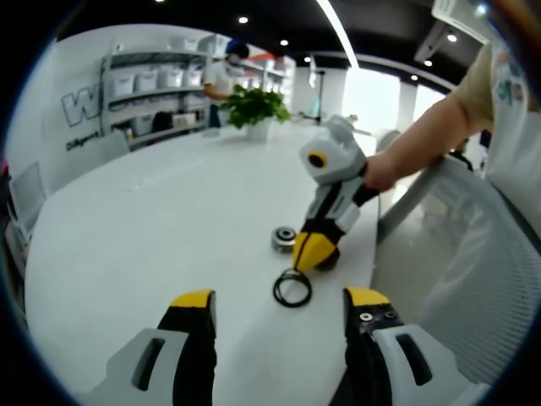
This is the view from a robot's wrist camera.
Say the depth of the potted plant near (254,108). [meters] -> It's about 0.764 m away.
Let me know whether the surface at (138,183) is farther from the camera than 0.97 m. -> No
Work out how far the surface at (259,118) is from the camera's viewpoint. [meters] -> Maybe 0.785 m.
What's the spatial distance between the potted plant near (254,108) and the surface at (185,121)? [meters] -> Approximately 1.904 m.
